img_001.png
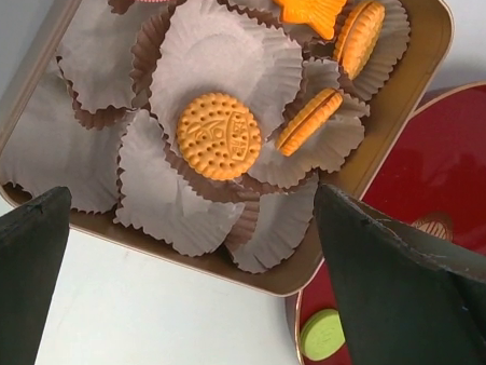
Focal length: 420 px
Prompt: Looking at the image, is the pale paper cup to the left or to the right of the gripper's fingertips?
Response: left

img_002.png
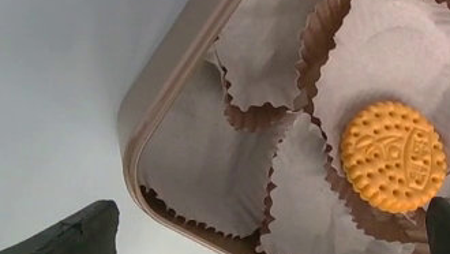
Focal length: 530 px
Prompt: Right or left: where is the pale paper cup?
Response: right

